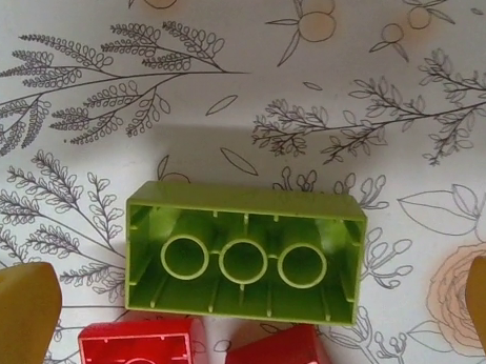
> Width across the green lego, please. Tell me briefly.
Looks like 3.6cm.
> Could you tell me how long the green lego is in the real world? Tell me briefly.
close to 6.4cm
